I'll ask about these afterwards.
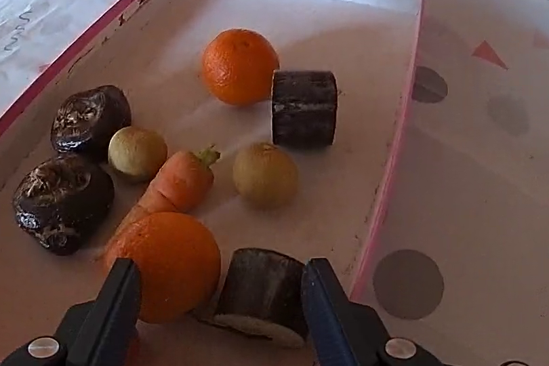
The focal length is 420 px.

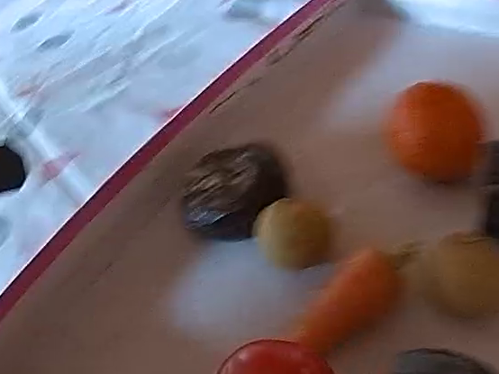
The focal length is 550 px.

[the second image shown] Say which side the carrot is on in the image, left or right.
Right

